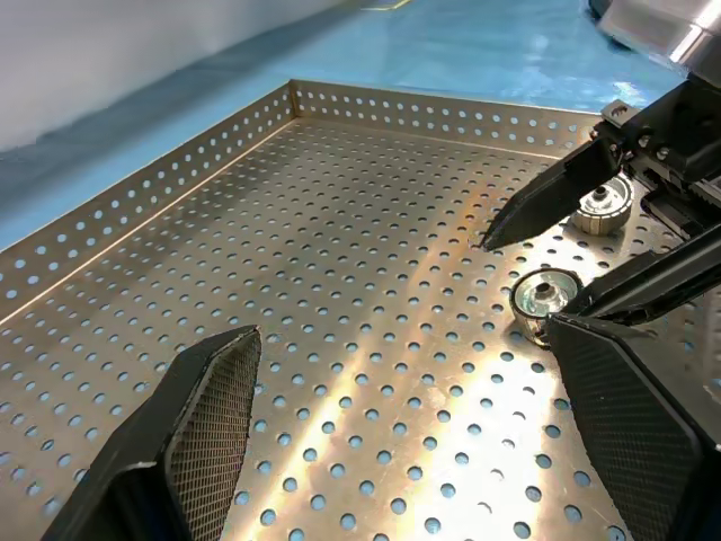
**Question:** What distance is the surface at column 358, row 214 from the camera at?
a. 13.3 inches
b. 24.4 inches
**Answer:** a

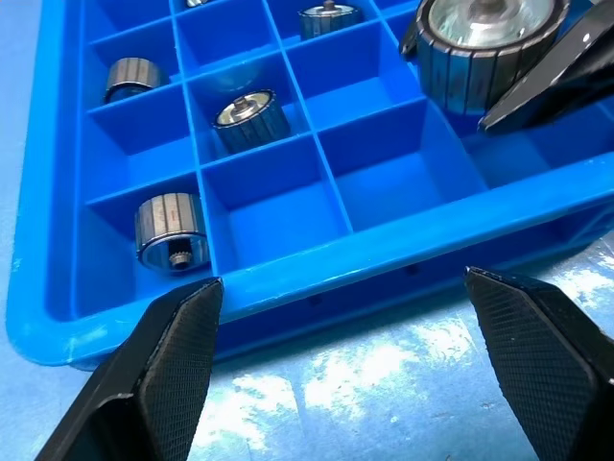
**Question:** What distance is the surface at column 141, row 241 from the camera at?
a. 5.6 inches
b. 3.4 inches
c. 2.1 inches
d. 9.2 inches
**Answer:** a

